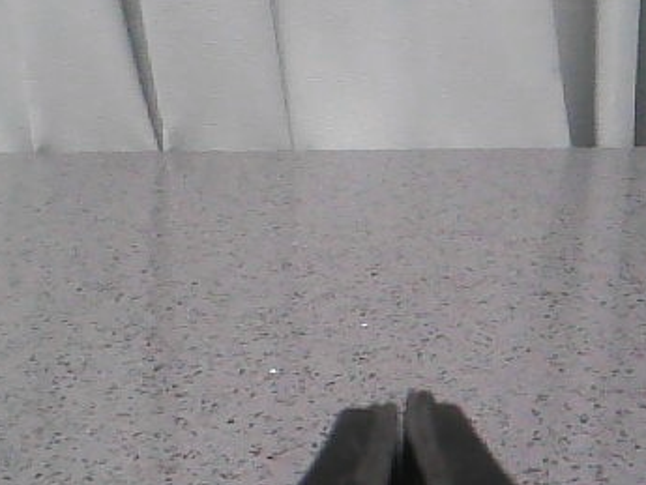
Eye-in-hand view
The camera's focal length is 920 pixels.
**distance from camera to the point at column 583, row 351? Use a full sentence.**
The camera is separated from the point at column 583, row 351 by 336 mm.

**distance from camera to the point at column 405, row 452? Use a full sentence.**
The camera is separated from the point at column 405, row 452 by 112 mm.

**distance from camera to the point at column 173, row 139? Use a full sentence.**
The camera is separated from the point at column 173, row 139 by 631 mm.

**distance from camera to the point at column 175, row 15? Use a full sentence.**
The camera is separated from the point at column 175, row 15 by 596 mm.

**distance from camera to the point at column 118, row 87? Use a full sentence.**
The camera is separated from the point at column 118, row 87 by 619 mm.

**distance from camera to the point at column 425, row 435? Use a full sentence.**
The camera is separated from the point at column 425, row 435 by 106 mm.

